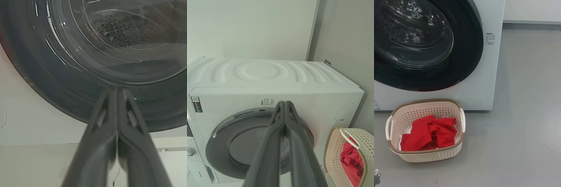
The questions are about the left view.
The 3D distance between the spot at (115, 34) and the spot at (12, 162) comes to 52 centimetres.
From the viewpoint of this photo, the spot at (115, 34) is 46 centimetres away.
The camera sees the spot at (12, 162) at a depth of 78 centimetres.
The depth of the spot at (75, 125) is 53 centimetres.
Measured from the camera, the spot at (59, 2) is 42 centimetres away.
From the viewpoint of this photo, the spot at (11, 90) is 52 centimetres away.
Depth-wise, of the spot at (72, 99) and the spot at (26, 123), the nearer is the spot at (72, 99).
